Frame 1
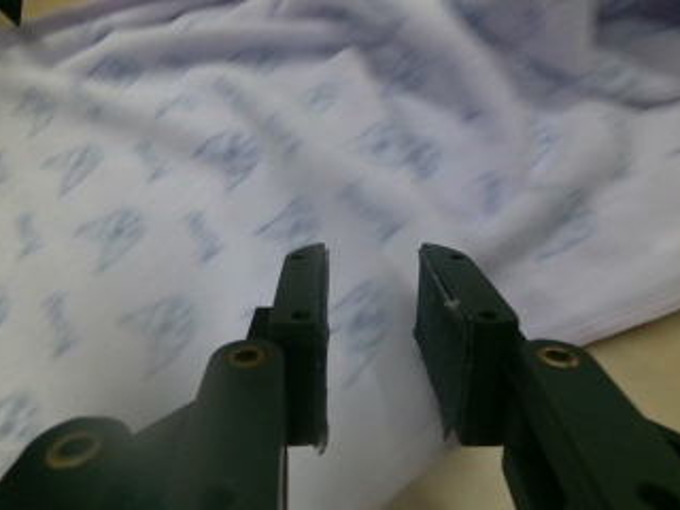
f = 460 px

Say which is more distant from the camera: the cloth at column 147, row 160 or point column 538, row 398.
The cloth at column 147, row 160.
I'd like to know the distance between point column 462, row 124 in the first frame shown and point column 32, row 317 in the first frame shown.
18.7 cm.
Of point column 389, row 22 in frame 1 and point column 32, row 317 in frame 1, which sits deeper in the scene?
Point column 389, row 22 in frame 1.
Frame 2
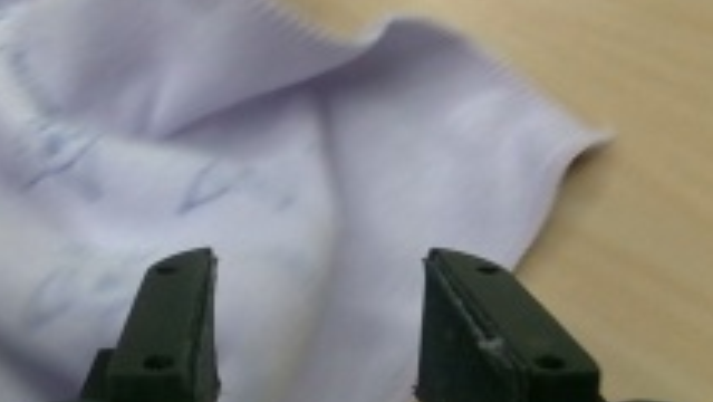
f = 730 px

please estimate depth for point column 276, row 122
22.1 cm.
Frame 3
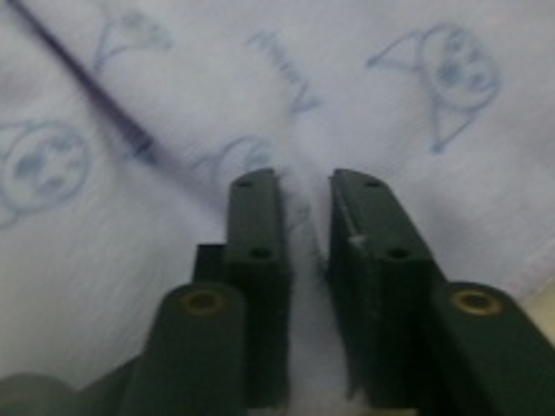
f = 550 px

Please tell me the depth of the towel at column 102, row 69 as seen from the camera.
12.8 cm.
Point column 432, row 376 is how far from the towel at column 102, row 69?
10.0 cm.
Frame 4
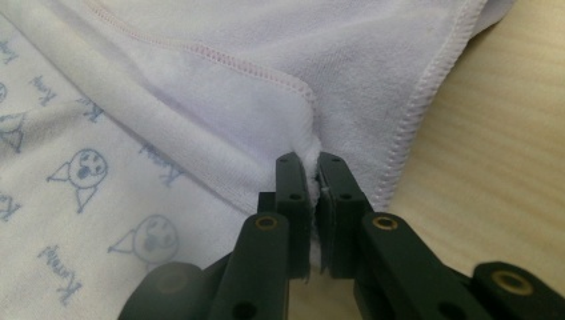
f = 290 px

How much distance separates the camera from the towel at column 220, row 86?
14.1 cm.
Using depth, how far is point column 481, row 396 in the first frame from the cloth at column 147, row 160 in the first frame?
18.4 cm.
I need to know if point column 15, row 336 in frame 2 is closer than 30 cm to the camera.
Yep.
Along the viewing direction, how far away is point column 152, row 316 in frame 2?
8.2 cm.
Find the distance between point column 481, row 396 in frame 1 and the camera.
7.8 cm.
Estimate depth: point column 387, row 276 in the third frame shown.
7.5 cm.
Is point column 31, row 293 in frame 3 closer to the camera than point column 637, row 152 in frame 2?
Yep.
